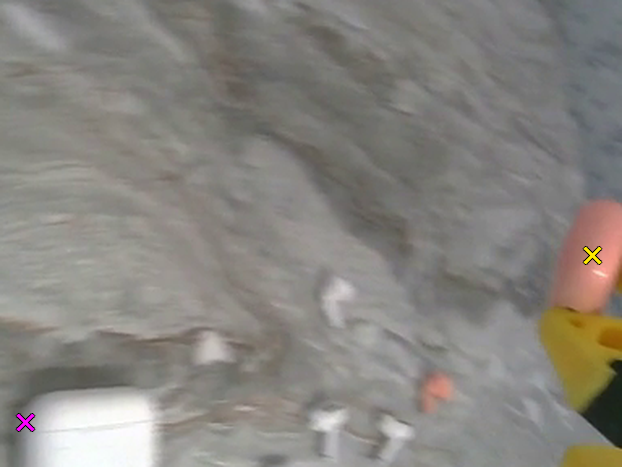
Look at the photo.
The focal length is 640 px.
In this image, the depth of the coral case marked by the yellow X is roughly 0.231 m.
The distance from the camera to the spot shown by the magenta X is 0.241 m.
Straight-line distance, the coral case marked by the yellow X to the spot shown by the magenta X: 0.222 m.
